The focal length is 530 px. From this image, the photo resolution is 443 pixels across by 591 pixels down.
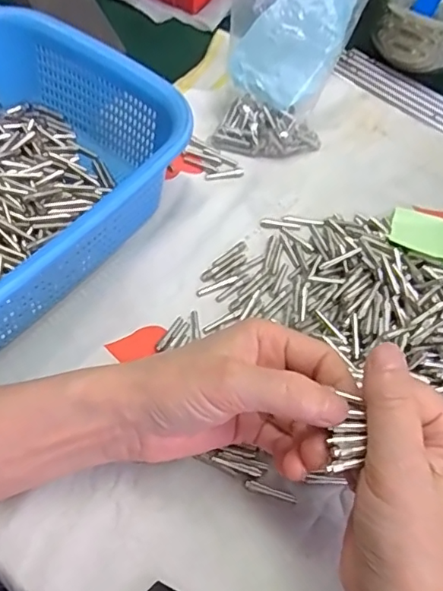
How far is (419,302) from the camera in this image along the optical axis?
13.65 inches

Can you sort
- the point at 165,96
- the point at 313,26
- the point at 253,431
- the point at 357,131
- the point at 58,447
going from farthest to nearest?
the point at 357,131, the point at 313,26, the point at 165,96, the point at 253,431, the point at 58,447

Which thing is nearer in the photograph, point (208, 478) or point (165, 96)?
point (208, 478)

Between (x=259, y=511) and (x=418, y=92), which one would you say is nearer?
(x=259, y=511)

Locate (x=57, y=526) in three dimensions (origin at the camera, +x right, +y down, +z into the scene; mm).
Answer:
(-86, 121, 258)

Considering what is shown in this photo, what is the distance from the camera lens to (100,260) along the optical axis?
36.3 centimetres

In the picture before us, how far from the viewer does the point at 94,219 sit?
0.958 ft

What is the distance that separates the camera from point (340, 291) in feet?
1.19

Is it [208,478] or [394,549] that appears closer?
[394,549]

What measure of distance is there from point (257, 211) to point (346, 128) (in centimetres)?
12.0

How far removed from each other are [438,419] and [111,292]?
0.702 feet

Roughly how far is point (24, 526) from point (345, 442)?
16.9cm

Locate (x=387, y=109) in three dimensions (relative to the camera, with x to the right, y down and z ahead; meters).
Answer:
(0.133, -0.148, 0.471)

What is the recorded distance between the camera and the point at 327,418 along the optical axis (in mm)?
218

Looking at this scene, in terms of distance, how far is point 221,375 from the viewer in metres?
0.22

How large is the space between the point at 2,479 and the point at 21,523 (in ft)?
0.11

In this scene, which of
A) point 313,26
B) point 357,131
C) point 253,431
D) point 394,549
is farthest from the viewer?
point 357,131

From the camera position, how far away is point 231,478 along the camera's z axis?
0.934ft

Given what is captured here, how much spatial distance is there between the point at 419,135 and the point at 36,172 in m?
0.30

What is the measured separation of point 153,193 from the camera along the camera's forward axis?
37.6 centimetres

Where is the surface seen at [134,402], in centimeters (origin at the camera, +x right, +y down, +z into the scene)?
(-3.9, 4.9, 23.2)

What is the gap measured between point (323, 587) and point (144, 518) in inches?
3.88

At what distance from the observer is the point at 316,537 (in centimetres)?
27.2
